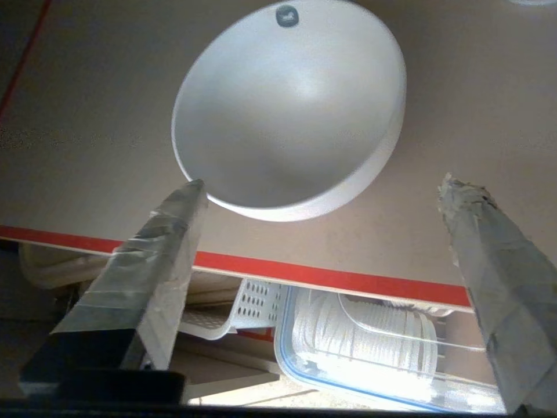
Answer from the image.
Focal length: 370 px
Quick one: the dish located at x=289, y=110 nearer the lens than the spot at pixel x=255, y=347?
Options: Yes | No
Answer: Yes
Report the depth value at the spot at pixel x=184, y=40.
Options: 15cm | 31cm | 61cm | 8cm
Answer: 31cm
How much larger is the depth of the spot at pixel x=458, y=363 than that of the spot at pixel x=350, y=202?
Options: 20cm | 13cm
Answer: 13cm
